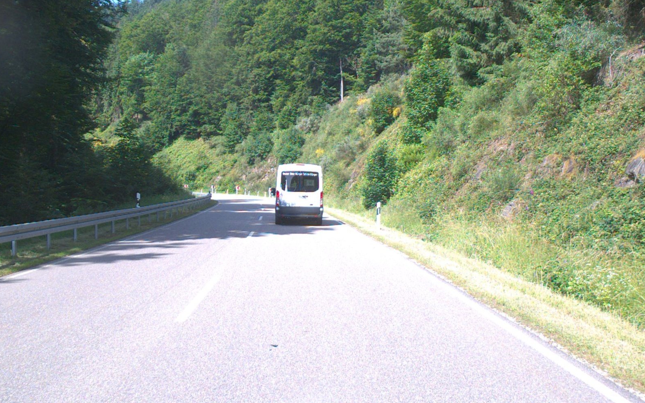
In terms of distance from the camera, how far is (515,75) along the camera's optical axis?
1381 inches

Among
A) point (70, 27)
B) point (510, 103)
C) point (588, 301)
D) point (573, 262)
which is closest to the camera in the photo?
point (588, 301)

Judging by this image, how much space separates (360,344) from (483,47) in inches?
1335

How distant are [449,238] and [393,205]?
15.9 metres

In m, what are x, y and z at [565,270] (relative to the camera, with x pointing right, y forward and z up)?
(4.29, 11.57, -1.15)

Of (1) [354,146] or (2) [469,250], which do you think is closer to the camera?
(2) [469,250]

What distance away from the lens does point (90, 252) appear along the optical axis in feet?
52.5

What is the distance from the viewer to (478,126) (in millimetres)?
30254

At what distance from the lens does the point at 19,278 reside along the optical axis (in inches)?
452

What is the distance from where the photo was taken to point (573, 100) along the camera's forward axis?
22604 mm

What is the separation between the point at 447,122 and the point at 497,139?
37.1 feet

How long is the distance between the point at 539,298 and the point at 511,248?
642 centimetres

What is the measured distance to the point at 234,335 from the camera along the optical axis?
6999 mm

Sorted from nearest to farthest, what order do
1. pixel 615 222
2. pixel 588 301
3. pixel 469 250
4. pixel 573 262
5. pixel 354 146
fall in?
pixel 588 301, pixel 573 262, pixel 615 222, pixel 469 250, pixel 354 146

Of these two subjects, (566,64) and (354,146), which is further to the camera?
(354,146)

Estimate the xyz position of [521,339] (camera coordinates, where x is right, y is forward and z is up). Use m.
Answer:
(2.10, 6.98, -1.39)

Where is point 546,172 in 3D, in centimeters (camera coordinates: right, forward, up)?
(742, 2174, 92)

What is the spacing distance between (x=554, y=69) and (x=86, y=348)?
21868 millimetres

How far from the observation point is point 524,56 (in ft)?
116

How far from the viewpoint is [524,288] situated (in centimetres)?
1025

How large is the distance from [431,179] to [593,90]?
1074 centimetres

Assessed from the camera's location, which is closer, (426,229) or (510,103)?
(426,229)

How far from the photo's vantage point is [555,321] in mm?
7825
